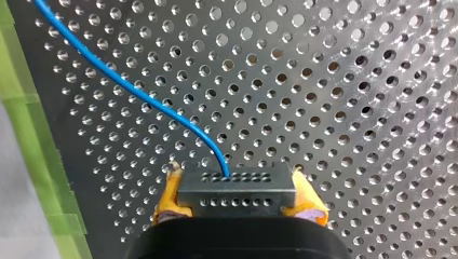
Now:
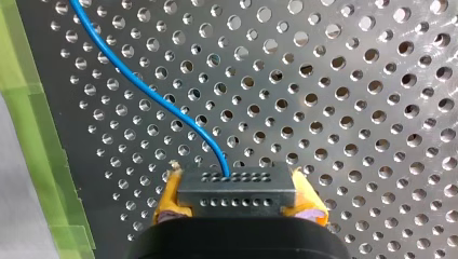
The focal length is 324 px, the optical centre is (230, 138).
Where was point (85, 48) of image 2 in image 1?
[75, 64]
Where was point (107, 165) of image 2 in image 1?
[95, 162]
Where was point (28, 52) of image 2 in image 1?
[25, 68]
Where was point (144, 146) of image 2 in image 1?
[126, 146]
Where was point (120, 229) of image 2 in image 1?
[108, 217]
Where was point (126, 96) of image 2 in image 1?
[110, 104]
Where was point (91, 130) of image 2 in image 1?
[81, 132]
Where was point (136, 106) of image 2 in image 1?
[119, 112]
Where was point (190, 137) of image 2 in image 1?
[165, 138]
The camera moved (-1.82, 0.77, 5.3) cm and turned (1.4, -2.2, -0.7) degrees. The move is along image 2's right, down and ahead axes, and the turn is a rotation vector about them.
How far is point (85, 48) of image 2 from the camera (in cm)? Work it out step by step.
Same point in image 1: (75, 64)
Lens distortion: small
Without the rotation = (75, 64) rotated by (-1.4, 2.2, 0.7) degrees = (92, 72)
Disparity in y = 72 - 48 = 24 px
Pixels from centre = 72 - 138 = -66 px
Depth = (focal length * move down - pixels from centre * move ahead) / disparity = (324 * 0.77 - (-66) * 5.3) / 24 = (249.48 - (-349.8)) / 24 = 599.28 / 24 = 25.0 cm
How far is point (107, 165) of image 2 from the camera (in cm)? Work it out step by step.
Same point in image 1: (95, 162)
Lens distortion: small
Without the rotation = (95, 162) rotated by (-1.4, 2.2, 0.7) degrees = (109, 168)
Disparity in y = 168 - 165 = 3 px, too small to triangulate
Depth by eye ~ 26.9 cm
